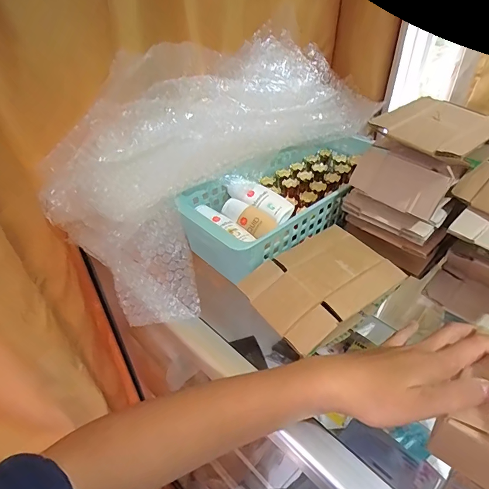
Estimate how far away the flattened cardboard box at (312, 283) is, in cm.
37.1
